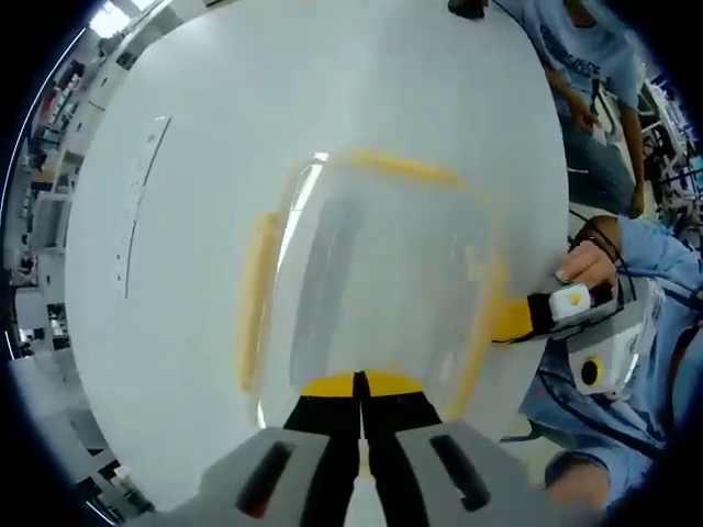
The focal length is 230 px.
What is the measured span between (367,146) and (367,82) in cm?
8.9

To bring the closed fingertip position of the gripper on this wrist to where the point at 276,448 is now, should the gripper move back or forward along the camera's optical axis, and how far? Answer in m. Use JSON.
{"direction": "back", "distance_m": 0.080}

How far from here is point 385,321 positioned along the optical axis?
0.643 feet

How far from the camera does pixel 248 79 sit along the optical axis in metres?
0.210

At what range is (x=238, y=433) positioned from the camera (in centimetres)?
20.7

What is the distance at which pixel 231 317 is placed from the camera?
0.207 metres

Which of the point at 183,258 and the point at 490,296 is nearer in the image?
the point at 490,296

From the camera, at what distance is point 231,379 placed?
0.678 ft

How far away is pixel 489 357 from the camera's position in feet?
0.619

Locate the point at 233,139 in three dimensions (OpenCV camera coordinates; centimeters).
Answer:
(-14.1, -13.9, 20.9)

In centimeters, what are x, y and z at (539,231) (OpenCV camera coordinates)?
(19.0, -3.2, 18.6)

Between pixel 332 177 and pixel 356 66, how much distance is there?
15.4cm

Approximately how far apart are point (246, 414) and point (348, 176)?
0.284 metres

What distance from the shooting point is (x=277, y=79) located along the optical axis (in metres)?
0.207

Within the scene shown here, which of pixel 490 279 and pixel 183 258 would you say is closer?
pixel 490 279

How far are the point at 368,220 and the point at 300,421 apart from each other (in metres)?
0.165

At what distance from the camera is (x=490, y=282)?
190 millimetres

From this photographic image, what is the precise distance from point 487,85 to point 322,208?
257mm

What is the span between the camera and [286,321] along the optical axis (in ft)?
0.664

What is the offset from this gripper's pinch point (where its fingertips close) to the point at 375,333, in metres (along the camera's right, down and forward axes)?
(0.018, 0.012, 0.072)

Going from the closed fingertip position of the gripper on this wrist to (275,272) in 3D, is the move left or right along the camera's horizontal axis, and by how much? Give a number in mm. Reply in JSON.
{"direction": "left", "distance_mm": 73}

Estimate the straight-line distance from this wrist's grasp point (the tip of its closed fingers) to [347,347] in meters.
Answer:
0.079

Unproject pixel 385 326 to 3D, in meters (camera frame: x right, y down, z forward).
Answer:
(0.024, 0.056, 0.196)

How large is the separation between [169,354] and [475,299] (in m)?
0.370
